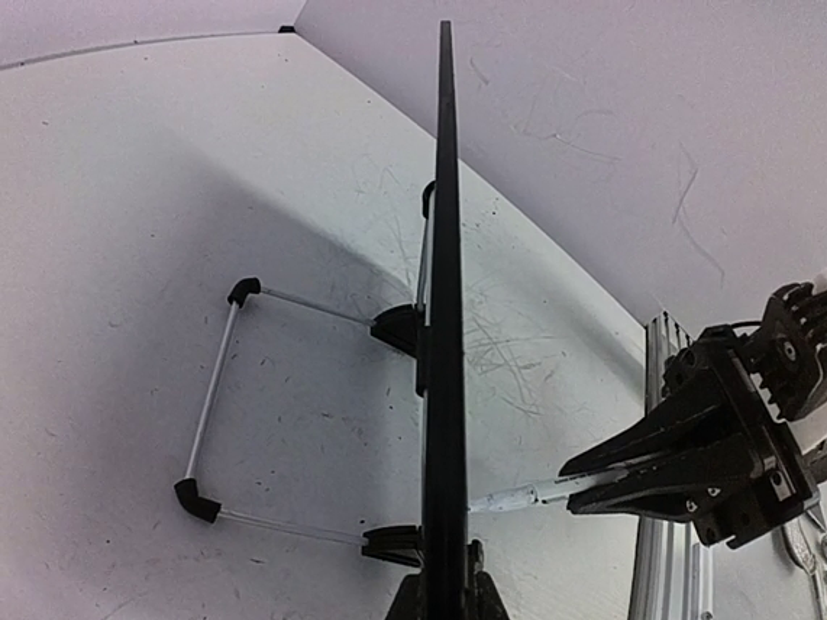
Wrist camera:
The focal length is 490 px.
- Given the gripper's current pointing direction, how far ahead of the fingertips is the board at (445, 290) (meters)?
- about 0.022 metres
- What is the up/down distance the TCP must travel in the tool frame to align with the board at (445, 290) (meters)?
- 0.056 metres up
